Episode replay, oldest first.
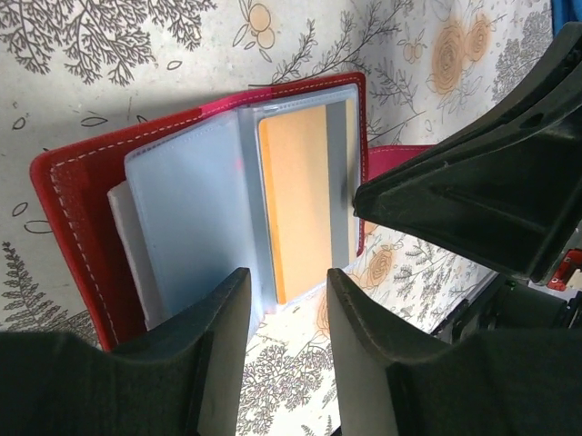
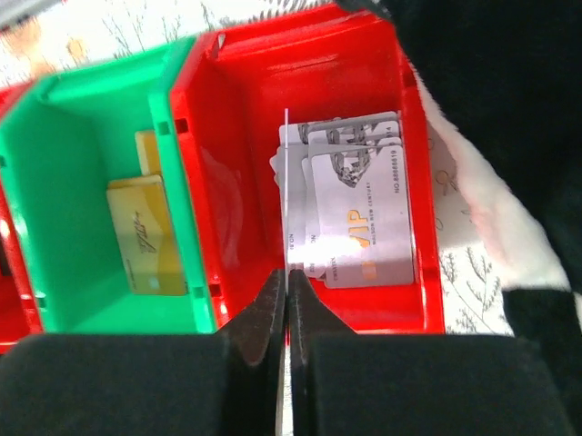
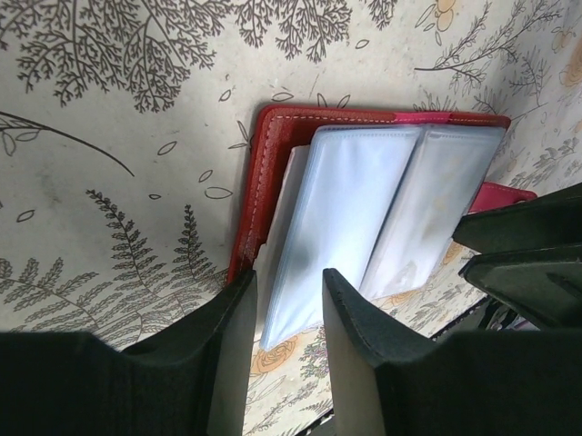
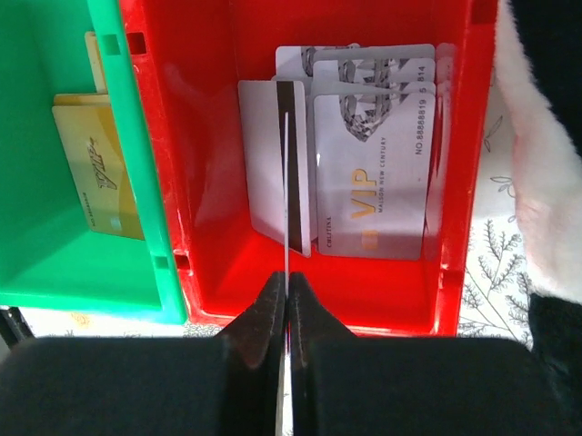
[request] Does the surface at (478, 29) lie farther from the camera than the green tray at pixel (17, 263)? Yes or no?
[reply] No
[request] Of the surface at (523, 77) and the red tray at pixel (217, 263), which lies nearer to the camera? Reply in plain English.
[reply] For the surface at (523, 77) versus the red tray at pixel (217, 263), closer to the camera is the surface at (523, 77).
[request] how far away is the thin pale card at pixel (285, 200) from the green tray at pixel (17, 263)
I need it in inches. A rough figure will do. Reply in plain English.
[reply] The estimated distance from the thin pale card at pixel (285, 200) to the green tray at pixel (17, 263) is 6 in.
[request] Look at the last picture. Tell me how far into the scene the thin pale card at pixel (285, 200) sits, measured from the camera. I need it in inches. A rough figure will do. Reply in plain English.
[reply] The range from the camera to the thin pale card at pixel (285, 200) is 8 in.
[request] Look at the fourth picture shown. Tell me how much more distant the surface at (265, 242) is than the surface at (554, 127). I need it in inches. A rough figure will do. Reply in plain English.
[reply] From the camera, the surface at (265, 242) is more distant than the surface at (554, 127) by 5 in.
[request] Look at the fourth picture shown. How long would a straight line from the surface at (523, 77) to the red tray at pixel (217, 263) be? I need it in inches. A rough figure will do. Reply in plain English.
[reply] From the surface at (523, 77) to the red tray at pixel (217, 263) it is 6 in.
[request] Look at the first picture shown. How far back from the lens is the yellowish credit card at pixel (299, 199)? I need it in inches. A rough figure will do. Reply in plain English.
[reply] Along the camera's viewing axis, the yellowish credit card at pixel (299, 199) is 7 in out.
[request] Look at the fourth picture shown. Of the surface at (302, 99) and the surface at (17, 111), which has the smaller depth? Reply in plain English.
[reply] Measured from the camera, the closer of the surface at (302, 99) and the surface at (17, 111) is the surface at (302, 99).
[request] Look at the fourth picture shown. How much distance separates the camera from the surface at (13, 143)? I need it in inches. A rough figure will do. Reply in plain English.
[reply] In camera coordinates, the surface at (13, 143) has a depth of 8 in.
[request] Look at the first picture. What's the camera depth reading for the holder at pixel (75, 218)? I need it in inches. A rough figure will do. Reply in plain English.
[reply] In camera coordinates, the holder at pixel (75, 218) has a depth of 4 in.
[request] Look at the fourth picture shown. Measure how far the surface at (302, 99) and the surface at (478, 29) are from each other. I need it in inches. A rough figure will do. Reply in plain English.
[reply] The 3D distance between the surface at (302, 99) and the surface at (478, 29) comes to 3 in.
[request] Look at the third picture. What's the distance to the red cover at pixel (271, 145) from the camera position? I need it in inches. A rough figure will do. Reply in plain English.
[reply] The red cover at pixel (271, 145) lies at roughly 5 in from the camera.
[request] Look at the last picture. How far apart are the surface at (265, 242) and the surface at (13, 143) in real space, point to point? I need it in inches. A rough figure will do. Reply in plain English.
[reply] The Euclidean distance from the surface at (265, 242) to the surface at (13, 143) measures 6 in.
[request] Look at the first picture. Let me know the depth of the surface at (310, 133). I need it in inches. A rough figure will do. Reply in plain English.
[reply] Relative to the camera, the surface at (310, 133) sits at a depth of 6 in.
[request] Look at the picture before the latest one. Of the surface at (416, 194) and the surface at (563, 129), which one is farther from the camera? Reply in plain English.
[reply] Of the surface at (563, 129) and the surface at (416, 194), the one farther from the camera is the surface at (563, 129).
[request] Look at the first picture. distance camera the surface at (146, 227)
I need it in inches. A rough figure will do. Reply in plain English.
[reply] Along the camera's viewing axis, the surface at (146, 227) is 4 in out.
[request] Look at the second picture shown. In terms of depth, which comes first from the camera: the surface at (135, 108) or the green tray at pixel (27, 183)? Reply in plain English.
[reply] In the comparison between the surface at (135, 108) and the green tray at pixel (27, 183), the closer to the camera is the green tray at pixel (27, 183).
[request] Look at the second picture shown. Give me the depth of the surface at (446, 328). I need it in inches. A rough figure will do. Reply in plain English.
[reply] The surface at (446, 328) is at a depth of 10 in.
